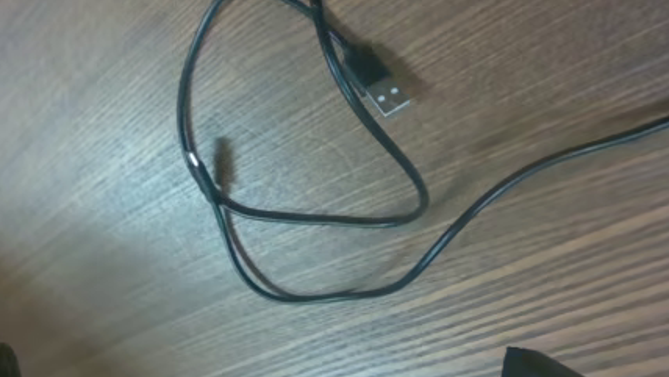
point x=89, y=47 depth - 10.0 inches
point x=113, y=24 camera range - 9.6 inches
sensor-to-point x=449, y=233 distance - 8.4 inches
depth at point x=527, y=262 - 8.1 inches
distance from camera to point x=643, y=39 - 7.0 inches
